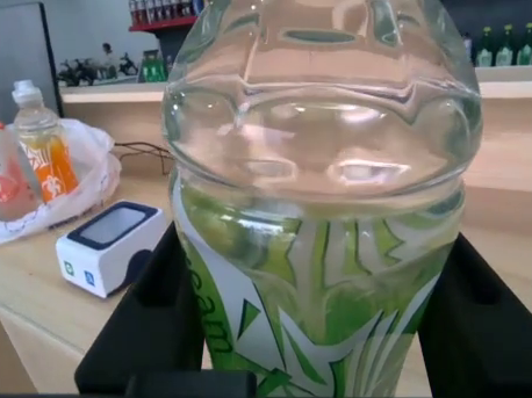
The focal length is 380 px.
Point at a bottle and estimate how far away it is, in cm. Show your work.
Position in the image: (38, 127)
Endpoints: (21, 81), (64, 193)
Size in pixels = √((64 − 21)² + (193 − 81)²) = 120 px
Actual size ≈ 19.0 cm
Distance from the camera = focal length × actual size / size in pixels = 380 × 19.0 / 120 = 60.2 cm
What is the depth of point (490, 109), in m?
0.501
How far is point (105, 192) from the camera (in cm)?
68.1
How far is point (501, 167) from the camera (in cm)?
52.4
